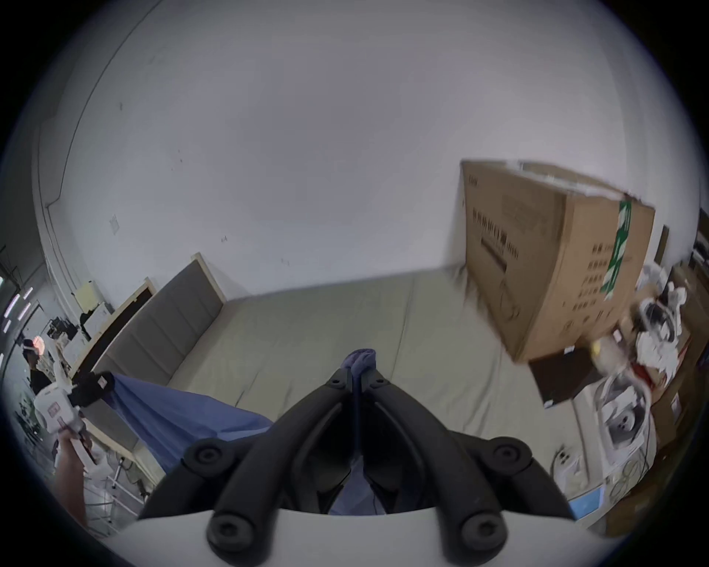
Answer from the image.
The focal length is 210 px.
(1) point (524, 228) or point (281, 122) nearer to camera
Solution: point (524, 228)
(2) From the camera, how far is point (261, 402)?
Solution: ~59.1 cm
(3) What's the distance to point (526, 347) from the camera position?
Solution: ~44.8 cm
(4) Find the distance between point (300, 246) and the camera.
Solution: ~102.7 cm
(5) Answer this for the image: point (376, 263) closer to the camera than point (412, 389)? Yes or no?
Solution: no
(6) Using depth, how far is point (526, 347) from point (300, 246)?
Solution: ~102.5 cm
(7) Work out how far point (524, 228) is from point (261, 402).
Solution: ~93.3 cm
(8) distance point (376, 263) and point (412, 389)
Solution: ~65.1 cm
